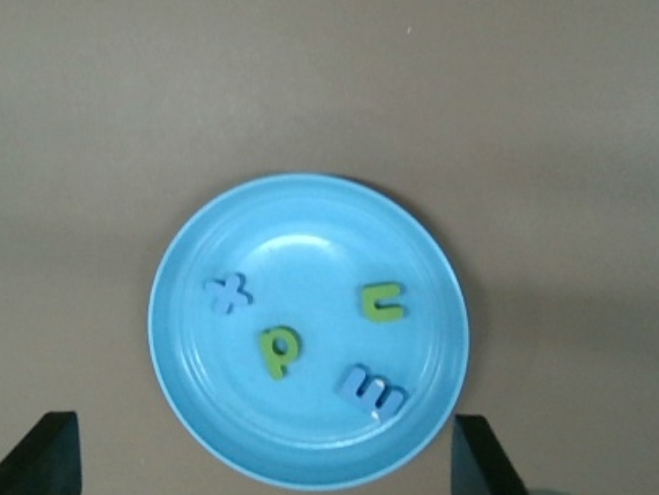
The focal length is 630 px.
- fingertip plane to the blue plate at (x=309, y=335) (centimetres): 24.2
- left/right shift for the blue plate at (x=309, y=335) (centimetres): right 1.2
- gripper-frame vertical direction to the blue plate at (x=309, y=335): down
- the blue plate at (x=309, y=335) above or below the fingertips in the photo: above
